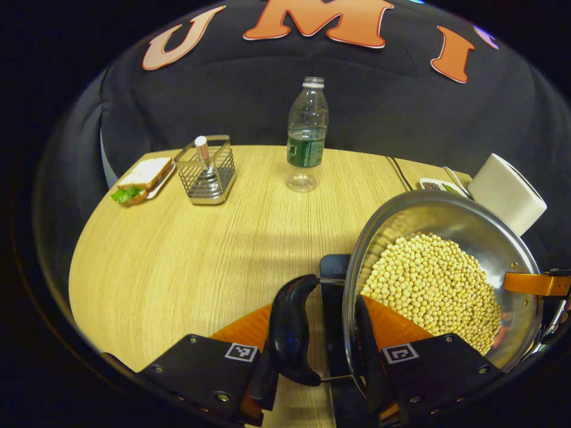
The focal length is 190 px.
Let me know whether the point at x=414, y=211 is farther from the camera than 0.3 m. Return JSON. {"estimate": false}
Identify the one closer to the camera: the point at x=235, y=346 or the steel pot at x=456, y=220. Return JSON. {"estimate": "point at x=235, y=346"}
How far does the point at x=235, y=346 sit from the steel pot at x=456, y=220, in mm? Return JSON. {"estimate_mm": 245}
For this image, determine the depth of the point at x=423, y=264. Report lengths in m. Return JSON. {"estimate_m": 0.152}
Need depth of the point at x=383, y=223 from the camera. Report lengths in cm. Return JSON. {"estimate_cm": 13.0}
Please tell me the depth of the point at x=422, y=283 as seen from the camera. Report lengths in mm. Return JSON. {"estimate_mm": 138}
